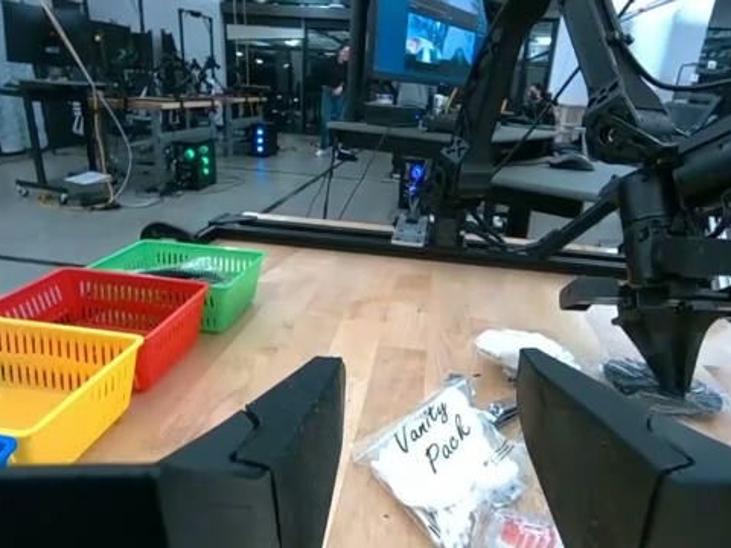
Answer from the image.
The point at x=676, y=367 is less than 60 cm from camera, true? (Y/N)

Y

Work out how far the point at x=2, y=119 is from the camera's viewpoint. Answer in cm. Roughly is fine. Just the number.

505

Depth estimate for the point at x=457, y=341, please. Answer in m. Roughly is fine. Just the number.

0.51

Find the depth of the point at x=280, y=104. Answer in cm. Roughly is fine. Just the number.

514

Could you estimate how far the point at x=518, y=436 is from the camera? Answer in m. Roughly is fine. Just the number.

0.37

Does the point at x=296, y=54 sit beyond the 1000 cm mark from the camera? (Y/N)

N

